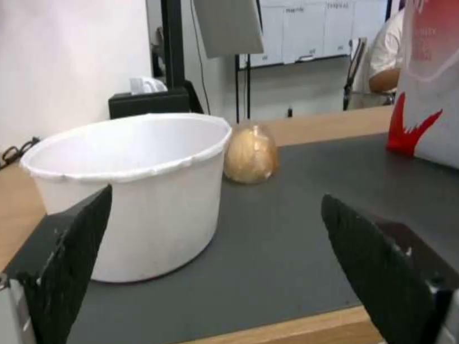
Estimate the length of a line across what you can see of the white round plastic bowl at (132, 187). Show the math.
Actual size ≈ 22.0 cm
Endpoints: (121, 118), (148, 279)
Apparent size = √((148 − 121)² + (279 − 118)²) = 163 px
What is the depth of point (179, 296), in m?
0.268
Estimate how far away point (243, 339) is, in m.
0.228
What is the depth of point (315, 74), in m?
3.192
